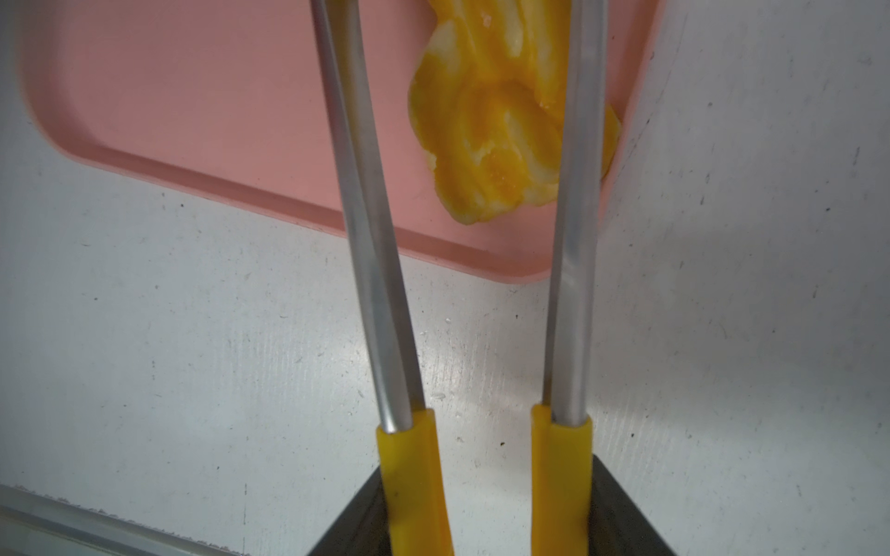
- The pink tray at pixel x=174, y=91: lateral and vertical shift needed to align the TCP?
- 13.7 centimetres left; 9.9 centimetres up.
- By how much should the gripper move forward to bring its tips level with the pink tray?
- 10.1 centimetres.
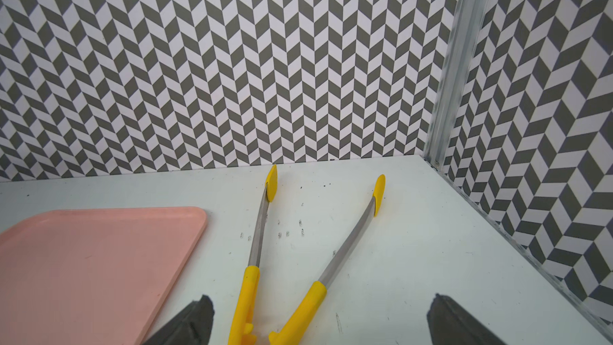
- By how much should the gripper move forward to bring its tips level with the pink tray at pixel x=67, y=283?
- 11.1 centimetres.
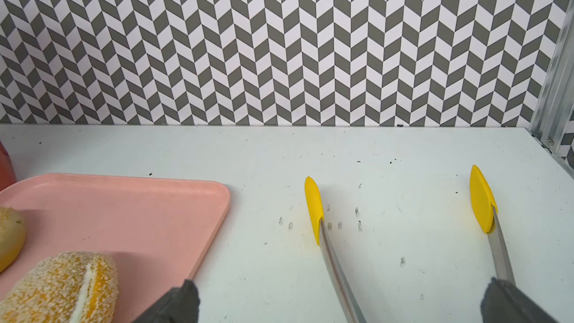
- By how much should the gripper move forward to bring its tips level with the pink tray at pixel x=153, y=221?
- 17.2 centimetres.
